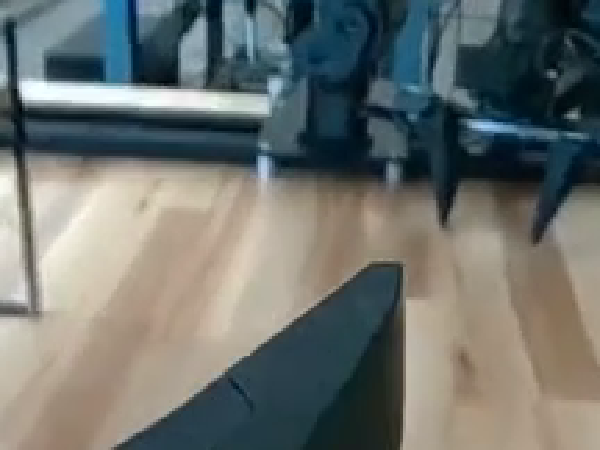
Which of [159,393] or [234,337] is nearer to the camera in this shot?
[159,393]

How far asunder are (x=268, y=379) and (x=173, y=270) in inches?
22.20

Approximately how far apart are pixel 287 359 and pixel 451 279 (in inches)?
21.58

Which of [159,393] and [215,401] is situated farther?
[159,393]

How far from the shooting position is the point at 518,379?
51.4cm

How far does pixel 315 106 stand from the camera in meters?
0.774

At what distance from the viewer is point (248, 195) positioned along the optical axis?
0.743 metres

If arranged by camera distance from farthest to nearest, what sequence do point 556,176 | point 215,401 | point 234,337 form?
point 556,176 > point 234,337 > point 215,401

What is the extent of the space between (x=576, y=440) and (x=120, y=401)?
24.1cm

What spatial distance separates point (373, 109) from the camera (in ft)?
2.532

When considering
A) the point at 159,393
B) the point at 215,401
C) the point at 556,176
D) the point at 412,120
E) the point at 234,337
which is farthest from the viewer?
the point at 412,120

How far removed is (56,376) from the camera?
531 millimetres

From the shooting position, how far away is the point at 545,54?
0.667m

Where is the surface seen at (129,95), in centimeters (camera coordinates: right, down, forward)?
(-16.8, -13.3, 95.7)

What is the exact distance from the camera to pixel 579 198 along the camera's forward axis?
741 mm

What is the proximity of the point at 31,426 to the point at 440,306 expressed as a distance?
9.71 inches

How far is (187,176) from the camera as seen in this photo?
77.7cm

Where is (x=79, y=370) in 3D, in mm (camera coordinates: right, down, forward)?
(-117, 78, 533)

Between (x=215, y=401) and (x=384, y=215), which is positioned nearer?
(x=215, y=401)

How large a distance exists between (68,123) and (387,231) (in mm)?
319

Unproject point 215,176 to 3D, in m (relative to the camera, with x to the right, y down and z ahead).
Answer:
(-0.067, -0.042, 0.777)

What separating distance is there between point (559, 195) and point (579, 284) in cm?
8.9

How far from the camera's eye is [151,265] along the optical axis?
640 millimetres
